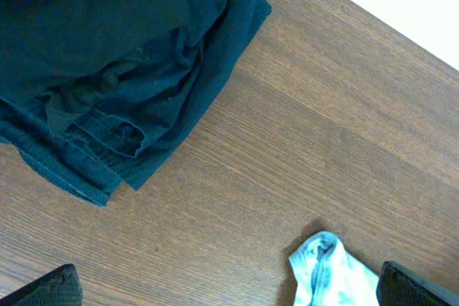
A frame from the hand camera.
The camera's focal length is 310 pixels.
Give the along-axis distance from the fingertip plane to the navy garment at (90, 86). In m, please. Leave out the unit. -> 0.184
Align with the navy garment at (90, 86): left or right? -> left
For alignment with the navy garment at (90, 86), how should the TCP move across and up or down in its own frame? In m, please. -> 0.115 to the left; 0.024 up
